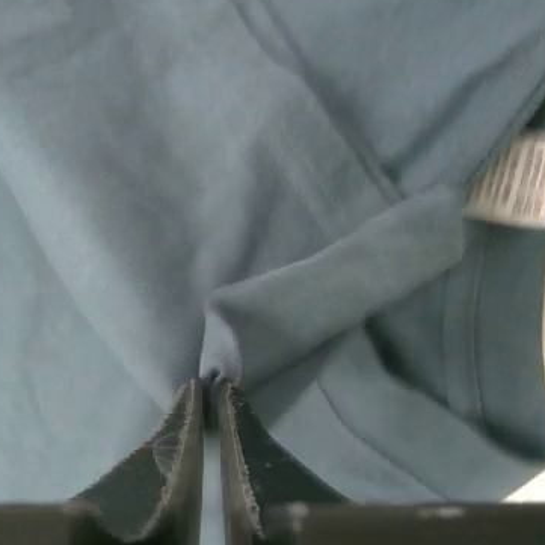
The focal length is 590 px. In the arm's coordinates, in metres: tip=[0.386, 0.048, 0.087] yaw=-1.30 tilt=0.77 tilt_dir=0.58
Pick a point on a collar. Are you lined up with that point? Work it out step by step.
Collar: at (447, 409)
Going straight down, the gripper lands at: (225, 386)
Gap right in the picture ~ 0.064 m
Gap up in the picture ~ -0.020 m
Picture right, in the arm's axes = (cos(yaw), sin(yaw)) = (cos(-1.30), sin(-1.30)) = (0.267, -0.964)
Picture up, in the arm's axes = (-sin(yaw), cos(yaw)) = (0.964, 0.267)
Move = gap right * picture right + gap up * picture up = 0.064 * (0.267, -0.964) + (-0.020) * (0.964, 0.267) = (-0.002, -0.067) m
Goal = tip + move = (0.386, 0.048) + (-0.002, -0.067) = (0.384, -0.019) m
Distance to move = sqrt((-0.002)**2 + (-0.067)**2) = 0.067 m
Lined up (within 0.02 m)? 0.067 >= 0.02, so no
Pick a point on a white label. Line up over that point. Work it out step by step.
White label: at (515, 180)
Going straight down, the gripper lands at: (225, 386)
Gap right in the picture ~ 0.080 m
Gap up in the picture ~ 0.058 m
Picture right, in the arm's axes = (cos(yaw), sin(yaw)) = (cos(-1.30), sin(-1.30)) = (0.267, -0.964)
Picture up, in the arm's axes = (-sin(yaw), cos(yaw)) = (0.964, 0.267)
Move = gap right * picture right + gap up * picture up = 0.080 * (0.267, -0.964) + 0.058 * (0.964, 0.267) = (0.077, -0.062) m
Goal = tip + move = (0.386, 0.048) + (0.077, -0.062) = (0.463, -0.014) m
Distance to move = sqrt(0.077**2 + (-0.062)**2) = 0.099 m
Lined up before the move (within 0.02 m)? 0.099 >= 0.02, so no
